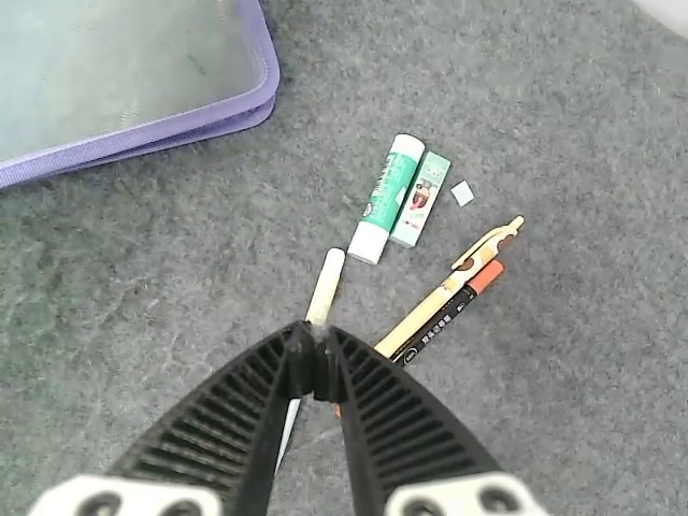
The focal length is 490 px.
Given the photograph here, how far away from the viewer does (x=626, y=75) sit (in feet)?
1.093

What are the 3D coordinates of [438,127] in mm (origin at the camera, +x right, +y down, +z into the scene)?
(63, -81, 313)

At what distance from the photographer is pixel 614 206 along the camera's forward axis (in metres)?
0.329

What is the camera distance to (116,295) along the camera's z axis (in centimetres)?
27.5

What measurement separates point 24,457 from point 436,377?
9.47 inches

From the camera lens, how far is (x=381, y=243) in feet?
0.966

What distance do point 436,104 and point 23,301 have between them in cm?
26.9

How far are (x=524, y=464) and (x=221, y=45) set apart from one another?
0.326 meters

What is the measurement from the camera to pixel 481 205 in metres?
0.318

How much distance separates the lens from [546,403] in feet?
1.058

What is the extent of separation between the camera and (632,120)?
333 millimetres

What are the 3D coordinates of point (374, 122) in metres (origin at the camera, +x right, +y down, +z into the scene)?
(0.022, -0.083, 0.309)

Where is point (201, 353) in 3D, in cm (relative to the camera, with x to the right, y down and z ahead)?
(-7.9, 5.7, 28.1)

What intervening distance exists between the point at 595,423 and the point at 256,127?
29.2 centimetres

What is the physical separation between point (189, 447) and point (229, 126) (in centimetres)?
23.4

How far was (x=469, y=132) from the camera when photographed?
1.040 ft

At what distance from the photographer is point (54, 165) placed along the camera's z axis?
0.879 feet

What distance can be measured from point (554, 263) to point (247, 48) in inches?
9.42
